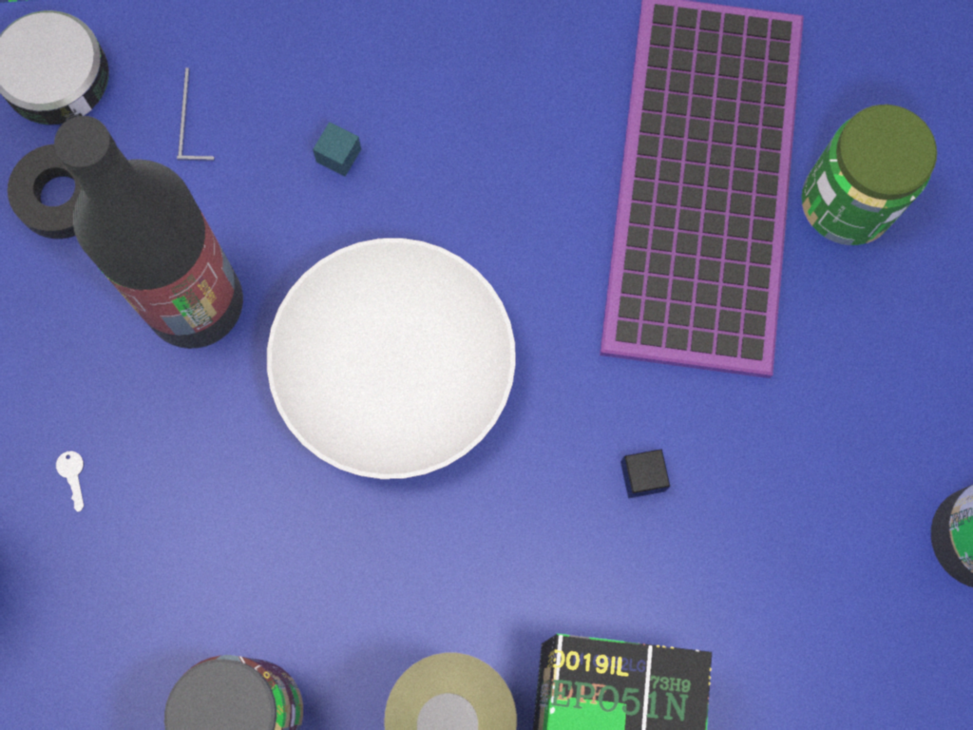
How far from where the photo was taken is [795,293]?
1015 mm

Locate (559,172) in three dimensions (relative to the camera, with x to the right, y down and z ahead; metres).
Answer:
(0.057, -0.152, 1.037)

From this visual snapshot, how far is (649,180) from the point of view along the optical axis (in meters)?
1.021

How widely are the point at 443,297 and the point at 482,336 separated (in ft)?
0.142

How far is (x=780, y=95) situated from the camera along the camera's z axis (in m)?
1.037

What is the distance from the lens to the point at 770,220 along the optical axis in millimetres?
1015

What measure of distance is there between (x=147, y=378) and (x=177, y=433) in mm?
49

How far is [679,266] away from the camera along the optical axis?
1.001 metres

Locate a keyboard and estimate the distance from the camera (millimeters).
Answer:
(704, 188), 1020 millimeters

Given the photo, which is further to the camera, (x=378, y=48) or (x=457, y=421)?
(x=378, y=48)

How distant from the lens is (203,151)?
1.037 meters

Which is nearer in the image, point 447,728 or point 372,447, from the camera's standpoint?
point 447,728

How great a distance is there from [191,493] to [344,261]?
0.673 ft

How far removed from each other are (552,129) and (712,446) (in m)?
0.280

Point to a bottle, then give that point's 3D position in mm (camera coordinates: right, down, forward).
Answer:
[149, 239], at (-205, -77, 800)

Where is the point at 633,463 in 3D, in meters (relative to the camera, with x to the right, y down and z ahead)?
(0.106, 0.071, 0.953)

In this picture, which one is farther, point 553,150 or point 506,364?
point 553,150

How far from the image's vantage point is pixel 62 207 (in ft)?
3.292

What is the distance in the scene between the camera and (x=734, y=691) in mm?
943
